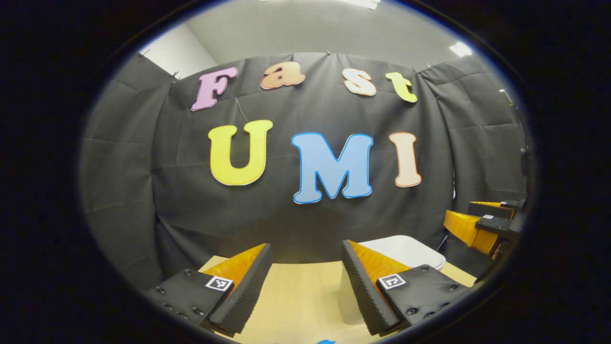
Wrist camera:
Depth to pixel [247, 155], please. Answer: about 27.5 in
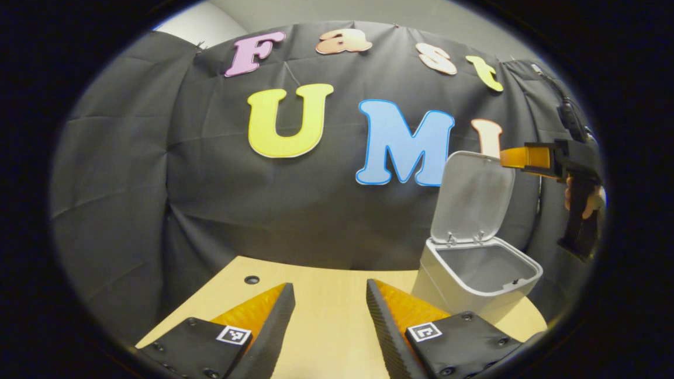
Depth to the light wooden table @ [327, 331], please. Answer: about 13.7 in
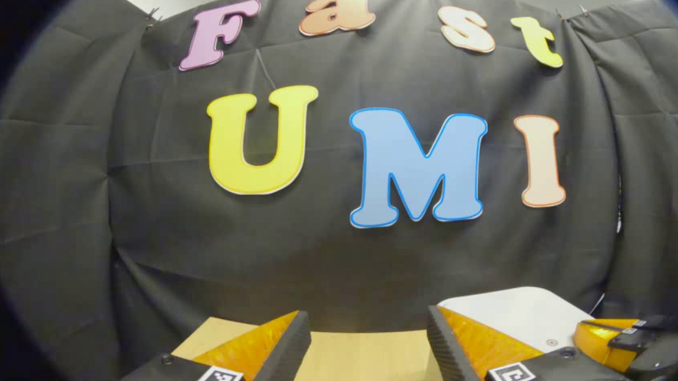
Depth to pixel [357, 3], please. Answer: about 27.4 in
